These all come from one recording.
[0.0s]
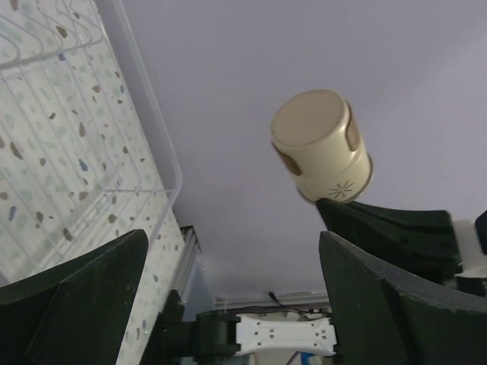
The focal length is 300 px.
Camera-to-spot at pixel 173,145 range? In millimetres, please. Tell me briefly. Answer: 696 mm from the camera.
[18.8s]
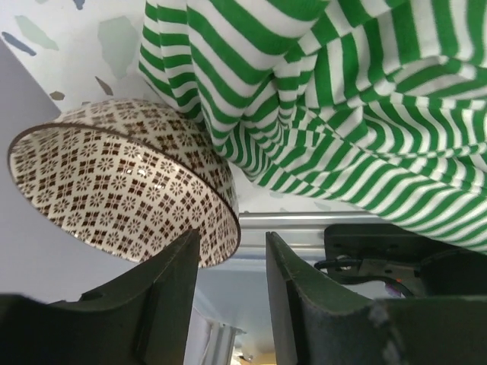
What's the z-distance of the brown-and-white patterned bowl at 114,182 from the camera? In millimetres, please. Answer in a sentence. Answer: I'd say 192 mm.
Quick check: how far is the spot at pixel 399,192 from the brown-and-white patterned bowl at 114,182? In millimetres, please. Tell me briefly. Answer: 171 mm or so.
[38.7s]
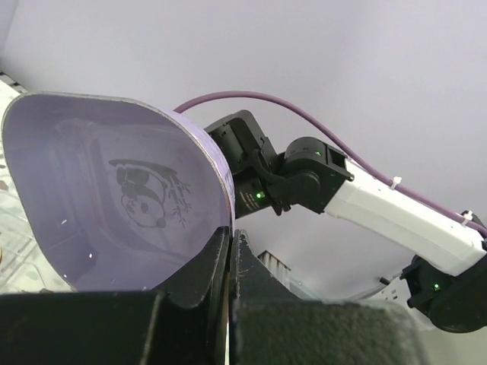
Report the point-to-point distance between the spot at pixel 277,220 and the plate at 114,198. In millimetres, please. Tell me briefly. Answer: Approximately 599 mm.
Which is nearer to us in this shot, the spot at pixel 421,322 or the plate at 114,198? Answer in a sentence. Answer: The plate at 114,198 is the nearer one.
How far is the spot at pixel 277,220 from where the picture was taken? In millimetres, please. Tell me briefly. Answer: 752 mm from the camera.
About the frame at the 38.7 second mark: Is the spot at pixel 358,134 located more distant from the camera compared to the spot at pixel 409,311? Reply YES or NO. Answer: YES
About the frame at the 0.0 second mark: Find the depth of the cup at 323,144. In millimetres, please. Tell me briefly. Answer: Around 227 mm.
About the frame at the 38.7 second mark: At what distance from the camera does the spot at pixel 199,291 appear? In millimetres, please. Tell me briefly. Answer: About 74 mm from the camera.
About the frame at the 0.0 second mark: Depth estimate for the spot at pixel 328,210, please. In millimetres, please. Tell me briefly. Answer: Looks like 276 mm.
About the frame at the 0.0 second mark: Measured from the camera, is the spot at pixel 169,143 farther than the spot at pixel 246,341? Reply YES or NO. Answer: YES
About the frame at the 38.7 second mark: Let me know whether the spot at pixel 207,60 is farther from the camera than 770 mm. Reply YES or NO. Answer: NO
